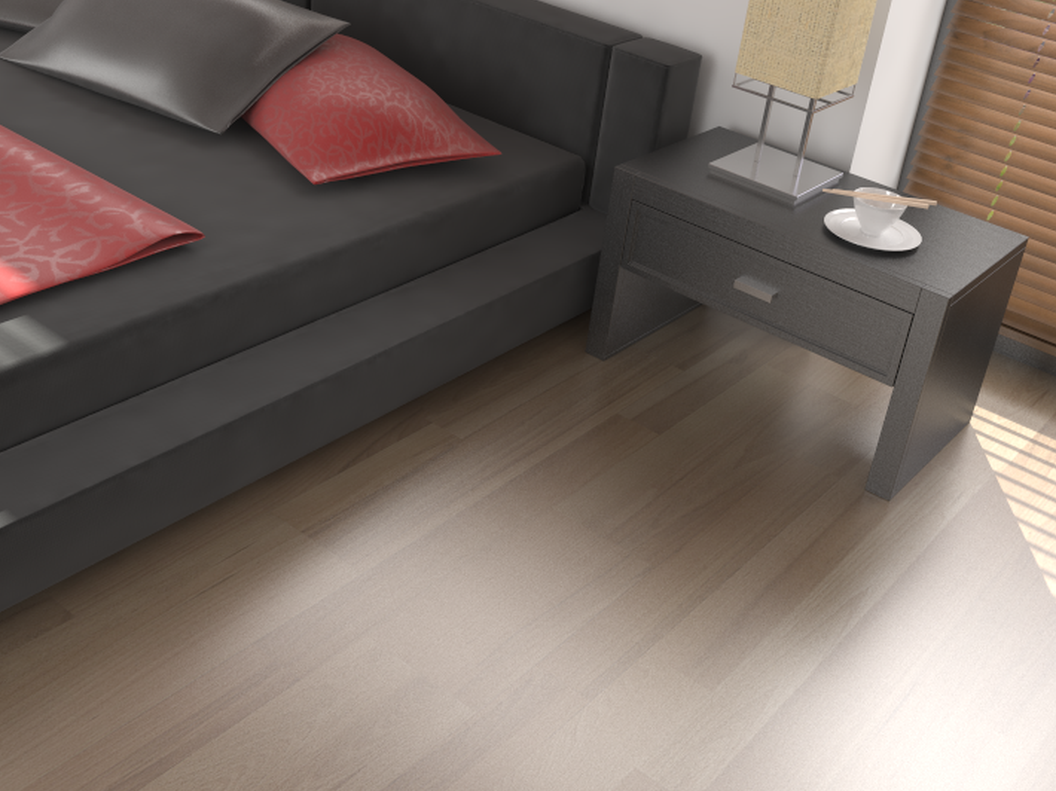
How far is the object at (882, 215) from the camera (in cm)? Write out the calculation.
Edge pixels: (855, 208), (906, 208)
Real span ~ 9.4 cm
Span in pixels = 906 - 855 = 51 px
Focal length ~ 1320 px
Distance from the camera = focal length * real span / span in pixels = 1320 * 9.4 / 51 = 243.3 cm
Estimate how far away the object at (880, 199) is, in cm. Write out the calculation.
Edge pixels: (827, 188), (932, 206)
Real span ~ 19.4 cm
Span in pixels = sqrt((932 - 827)**2 + (206 - 188)**2) = 107 px
Distance from the camera = focal length * real span / span in pixels = 1320 * 19.4 / 107 = 239.3 cm
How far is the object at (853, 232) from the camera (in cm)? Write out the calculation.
Edge pixels: (823, 220), (920, 243)
Real span ~ 18.4 cm
Span in pixels = sqrt((920 - 823)**2 + (243 - 220)**2) = 100 px
Distance from the camera = focal length * real span / span in pixels = 1320 * 18.4 / 100 = 242.9 cm
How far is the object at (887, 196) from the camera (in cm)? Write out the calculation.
Edge pixels: (826, 189), (937, 204)
Real span ~ 20.5 cm
Span in pixels = sqrt((937 - 826)**2 + (204 - 189)**2) = 112 px
Distance from the camera = focal length * real span / span in pixels = 1320 * 20.5 / 112 = 241.6 cm
